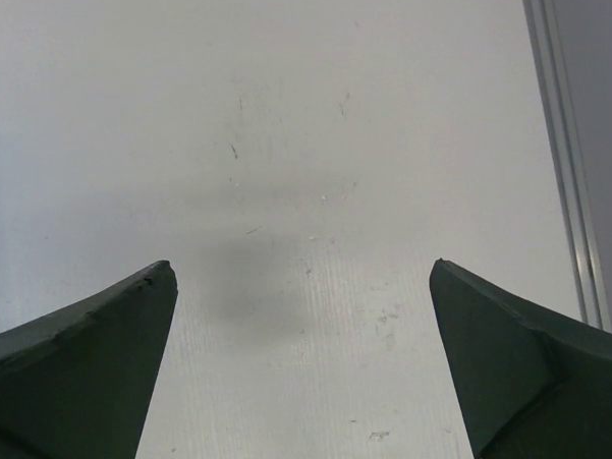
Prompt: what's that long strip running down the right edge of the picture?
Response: a grooved metal rail

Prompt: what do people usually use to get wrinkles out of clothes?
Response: an iron

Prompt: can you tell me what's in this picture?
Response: two dark gripper fingers are held over a scuffed, pale flat surface with no objects between them.

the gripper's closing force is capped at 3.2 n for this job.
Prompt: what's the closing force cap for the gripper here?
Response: the closing force is capped at 3.2 n.

Prompt: Figure out whether the metal frame rail at pixel (568, 175) lies left or right of the hand.
Response: Right.

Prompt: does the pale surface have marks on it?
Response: yes, there are dark scuffs and scratches on it.

